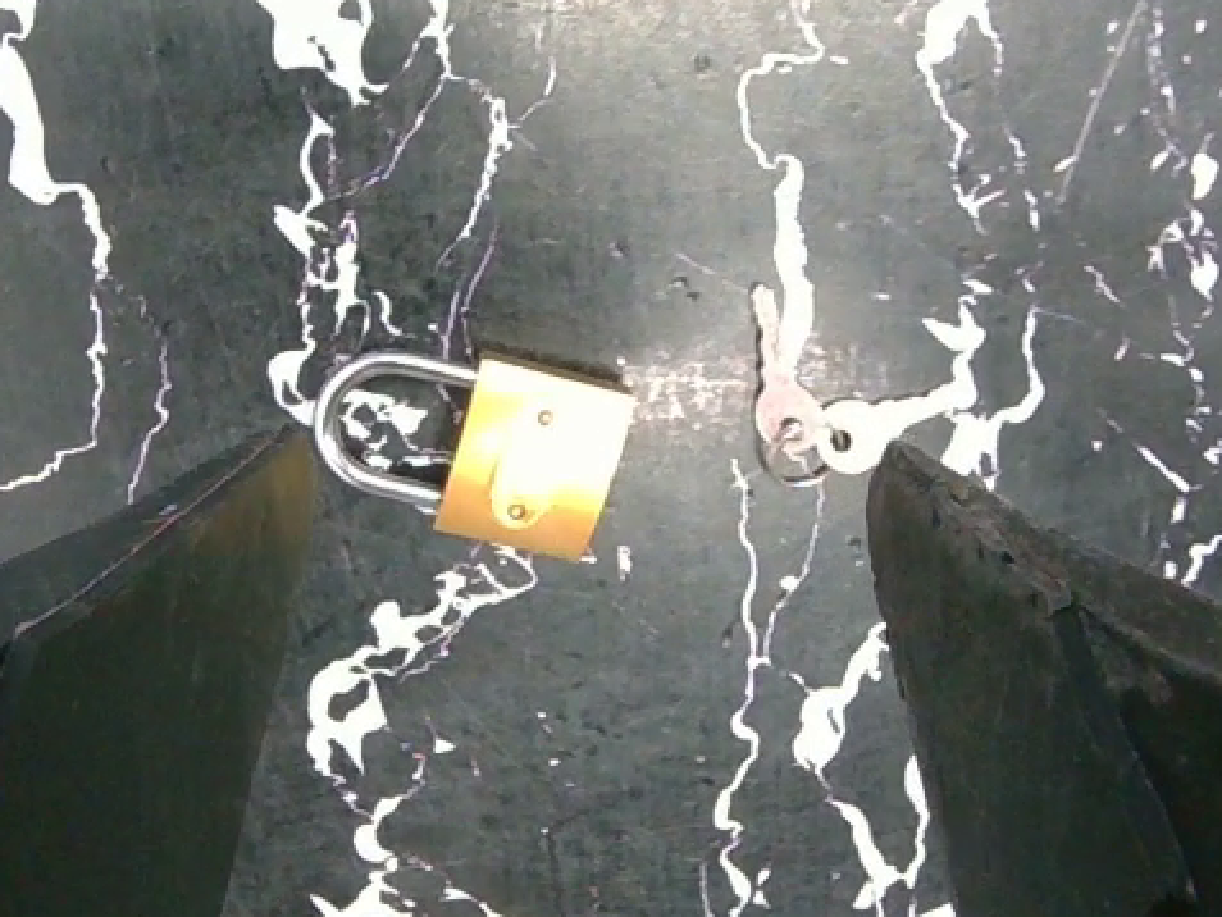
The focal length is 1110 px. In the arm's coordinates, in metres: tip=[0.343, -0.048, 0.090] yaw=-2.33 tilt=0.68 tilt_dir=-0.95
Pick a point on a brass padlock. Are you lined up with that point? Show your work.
Brass padlock: pixel (549, 418)
Where the gripper would land if lowered vertically: (530, 330)
Gap right in the picture: about 0.002 m
Gap up in the picture: about -0.014 m
Picture right, in the arm's axes = (cos(yaw), sin(yaw)) = (cos(-2.33), sin(-2.33)) = (-0.688, -0.725)
Picture up, in the arm's axes = (-sin(yaw), cos(yaw)) = (0.725, -0.688)
Move = gap right * picture right + gap up * picture up = 0.002 * (-0.688, -0.725) + (-0.014) * (0.725, -0.688) = (-0.012, 0.008) m
Target = tip + move = (0.343, -0.048) + (-0.012, 0.008) = (0.331, -0.040) m
Length of the move = sqrt((-0.012)^2 + 0.008^2) = 0.014 m
Lined up (within 0.02 m)? 0.014 < 0.02, so yes
